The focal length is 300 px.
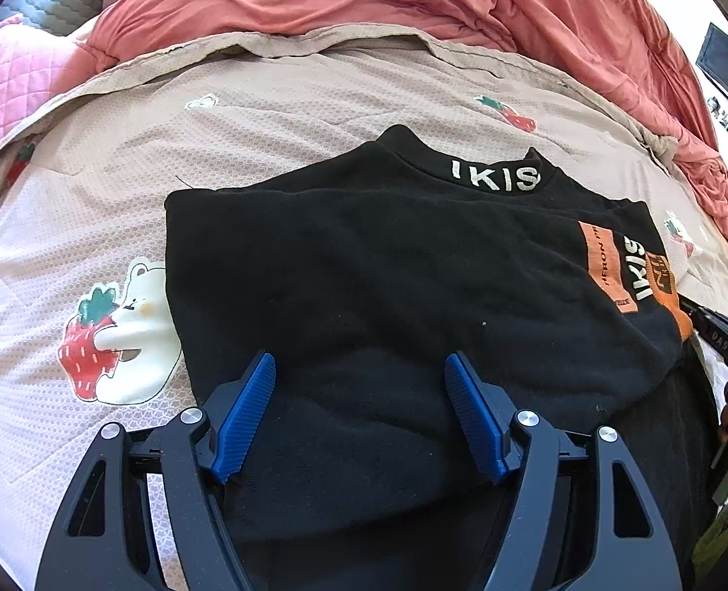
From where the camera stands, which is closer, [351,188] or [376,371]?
[376,371]

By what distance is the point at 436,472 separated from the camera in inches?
3.73

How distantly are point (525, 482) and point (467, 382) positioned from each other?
0.045 meters

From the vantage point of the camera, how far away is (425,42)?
0.911ft

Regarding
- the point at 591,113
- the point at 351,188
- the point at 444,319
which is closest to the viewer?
the point at 444,319

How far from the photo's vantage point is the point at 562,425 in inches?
4.01

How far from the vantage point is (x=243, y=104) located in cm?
20.6

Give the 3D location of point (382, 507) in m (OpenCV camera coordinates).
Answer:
(0.007, 0.075, 0.087)

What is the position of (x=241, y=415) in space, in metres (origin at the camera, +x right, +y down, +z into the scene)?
(-0.036, 0.036, 0.079)

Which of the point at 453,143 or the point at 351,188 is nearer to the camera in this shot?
the point at 351,188

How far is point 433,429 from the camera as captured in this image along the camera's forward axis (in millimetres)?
102

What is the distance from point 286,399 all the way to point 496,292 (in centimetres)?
9.9

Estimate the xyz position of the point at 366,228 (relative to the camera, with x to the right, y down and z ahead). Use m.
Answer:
(0.001, -0.028, 0.126)

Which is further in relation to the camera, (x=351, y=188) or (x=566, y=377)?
(x=351, y=188)

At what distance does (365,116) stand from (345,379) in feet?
0.664

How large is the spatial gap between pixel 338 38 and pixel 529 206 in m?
0.295

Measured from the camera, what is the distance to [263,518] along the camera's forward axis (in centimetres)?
8.0

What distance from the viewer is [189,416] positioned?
0.070 metres

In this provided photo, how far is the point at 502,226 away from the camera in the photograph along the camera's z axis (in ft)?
0.477

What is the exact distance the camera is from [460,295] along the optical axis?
4.90 inches

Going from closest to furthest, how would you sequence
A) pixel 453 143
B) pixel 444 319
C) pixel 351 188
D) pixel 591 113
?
pixel 444 319, pixel 351 188, pixel 453 143, pixel 591 113

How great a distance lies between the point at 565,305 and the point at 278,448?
14.8cm

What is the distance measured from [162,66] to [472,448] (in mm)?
413
